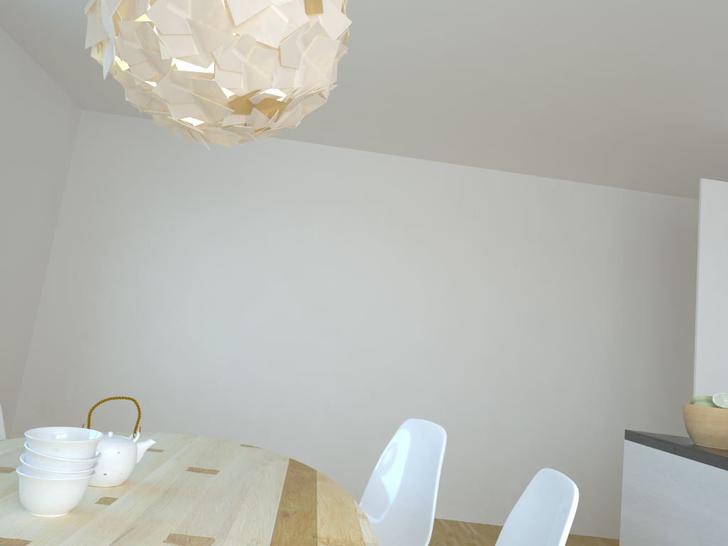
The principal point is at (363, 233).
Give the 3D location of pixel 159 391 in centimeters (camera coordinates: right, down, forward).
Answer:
(-150, 116, 463)

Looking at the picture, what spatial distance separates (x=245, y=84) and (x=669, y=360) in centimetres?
465

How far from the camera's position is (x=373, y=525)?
237cm

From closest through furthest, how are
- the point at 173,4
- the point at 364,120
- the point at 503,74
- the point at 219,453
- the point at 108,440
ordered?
the point at 173,4, the point at 108,440, the point at 219,453, the point at 503,74, the point at 364,120

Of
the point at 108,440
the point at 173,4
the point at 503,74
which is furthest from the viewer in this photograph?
the point at 503,74

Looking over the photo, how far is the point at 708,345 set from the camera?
3605 millimetres

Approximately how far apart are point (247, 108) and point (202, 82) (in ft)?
0.41

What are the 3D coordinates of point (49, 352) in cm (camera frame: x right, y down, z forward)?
(-231, 88, 462)

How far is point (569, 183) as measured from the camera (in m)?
5.15

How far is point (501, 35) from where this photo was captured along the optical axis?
3.04m

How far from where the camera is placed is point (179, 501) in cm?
149

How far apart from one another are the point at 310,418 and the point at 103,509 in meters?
3.41

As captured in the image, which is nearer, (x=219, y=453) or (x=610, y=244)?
(x=219, y=453)

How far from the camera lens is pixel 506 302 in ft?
16.2

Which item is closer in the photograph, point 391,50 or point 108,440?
point 108,440

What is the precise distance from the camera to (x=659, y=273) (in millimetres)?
5076

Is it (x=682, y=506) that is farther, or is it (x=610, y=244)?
(x=610, y=244)

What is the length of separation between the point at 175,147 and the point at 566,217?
10.4 feet

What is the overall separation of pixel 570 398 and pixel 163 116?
423 cm

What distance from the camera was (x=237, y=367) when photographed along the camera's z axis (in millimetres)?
4698

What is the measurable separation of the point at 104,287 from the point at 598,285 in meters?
3.83

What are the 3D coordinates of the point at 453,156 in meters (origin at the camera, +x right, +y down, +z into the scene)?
(0.70, -0.60, 4.91)

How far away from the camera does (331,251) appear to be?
4.91 m
